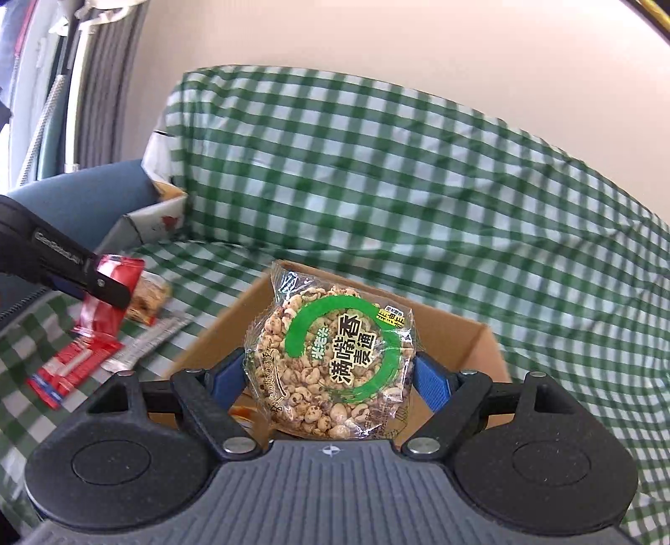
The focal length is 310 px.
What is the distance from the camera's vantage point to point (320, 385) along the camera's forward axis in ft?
0.40

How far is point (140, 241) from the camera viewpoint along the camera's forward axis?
1.832ft

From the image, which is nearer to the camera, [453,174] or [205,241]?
[453,174]

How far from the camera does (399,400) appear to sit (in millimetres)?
117

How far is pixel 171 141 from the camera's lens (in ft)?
1.83

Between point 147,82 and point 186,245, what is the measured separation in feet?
2.25

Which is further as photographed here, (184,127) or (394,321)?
(184,127)

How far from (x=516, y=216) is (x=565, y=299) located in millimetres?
226

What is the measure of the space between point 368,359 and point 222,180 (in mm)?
560

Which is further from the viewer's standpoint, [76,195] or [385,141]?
[385,141]

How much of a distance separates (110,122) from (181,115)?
50.5cm

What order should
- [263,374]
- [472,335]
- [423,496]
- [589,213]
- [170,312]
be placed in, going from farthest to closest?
[589,213] > [170,312] > [472,335] > [263,374] > [423,496]

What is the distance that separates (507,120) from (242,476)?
2.748 ft

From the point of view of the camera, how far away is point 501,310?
588mm

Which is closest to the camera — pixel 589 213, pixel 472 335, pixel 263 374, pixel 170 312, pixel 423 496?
pixel 423 496

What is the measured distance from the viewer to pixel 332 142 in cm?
57.0

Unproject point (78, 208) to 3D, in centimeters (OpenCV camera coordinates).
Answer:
(-41.6, -11.7, 37.7)

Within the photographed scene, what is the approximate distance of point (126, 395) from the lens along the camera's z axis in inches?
2.88

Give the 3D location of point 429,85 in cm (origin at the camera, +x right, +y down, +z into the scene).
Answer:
(23.6, -47.1, 62.4)

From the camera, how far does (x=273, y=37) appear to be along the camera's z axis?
0.64 meters

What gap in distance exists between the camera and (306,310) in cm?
13.5

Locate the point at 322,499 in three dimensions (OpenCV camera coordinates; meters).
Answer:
(-0.002, 0.036, 0.042)

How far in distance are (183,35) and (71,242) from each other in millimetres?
969
